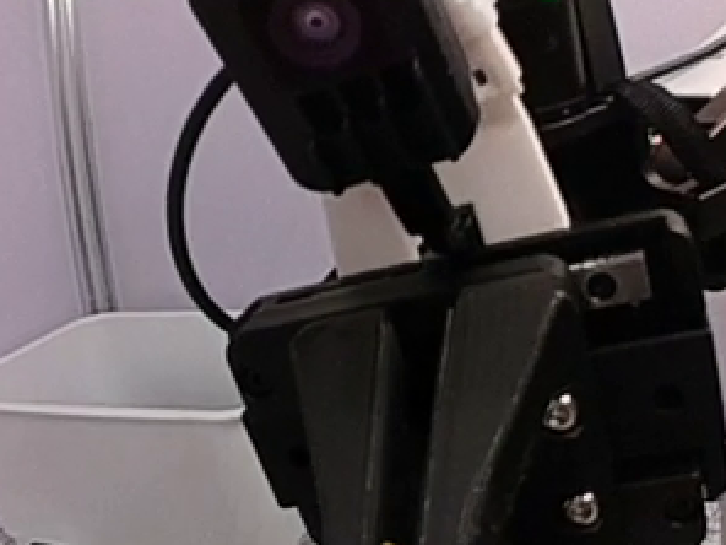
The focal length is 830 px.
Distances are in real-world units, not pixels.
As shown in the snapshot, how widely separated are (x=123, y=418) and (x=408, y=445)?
1.665ft

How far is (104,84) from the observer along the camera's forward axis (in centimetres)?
91.8

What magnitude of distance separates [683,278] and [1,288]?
80.8cm

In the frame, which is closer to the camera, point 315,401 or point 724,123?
point 315,401

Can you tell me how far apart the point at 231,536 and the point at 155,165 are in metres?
0.452

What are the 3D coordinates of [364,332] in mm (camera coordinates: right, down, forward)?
(0, 11, 152)

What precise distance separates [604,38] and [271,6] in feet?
0.482

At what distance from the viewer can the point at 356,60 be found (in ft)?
0.434

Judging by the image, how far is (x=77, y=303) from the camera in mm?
947

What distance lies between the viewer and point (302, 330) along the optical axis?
0.523ft

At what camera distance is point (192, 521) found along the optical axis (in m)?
0.638

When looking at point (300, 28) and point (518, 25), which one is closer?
point (300, 28)

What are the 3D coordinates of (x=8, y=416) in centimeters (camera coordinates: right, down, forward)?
(-29.8, 11.6, 65.2)

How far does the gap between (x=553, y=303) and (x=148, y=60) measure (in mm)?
834

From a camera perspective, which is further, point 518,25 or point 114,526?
point 114,526

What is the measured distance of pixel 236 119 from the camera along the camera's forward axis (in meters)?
0.867

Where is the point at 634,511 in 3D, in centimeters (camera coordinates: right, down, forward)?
(5.4, 4.7, 15.5)

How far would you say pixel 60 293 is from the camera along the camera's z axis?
922 mm

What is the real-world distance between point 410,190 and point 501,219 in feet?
0.066

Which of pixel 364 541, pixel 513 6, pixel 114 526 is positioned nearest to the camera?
pixel 364 541

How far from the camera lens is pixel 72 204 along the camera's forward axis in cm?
93.9

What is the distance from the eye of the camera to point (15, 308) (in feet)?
2.792

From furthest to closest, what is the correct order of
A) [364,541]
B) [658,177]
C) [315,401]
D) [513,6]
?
[658,177], [513,6], [315,401], [364,541]
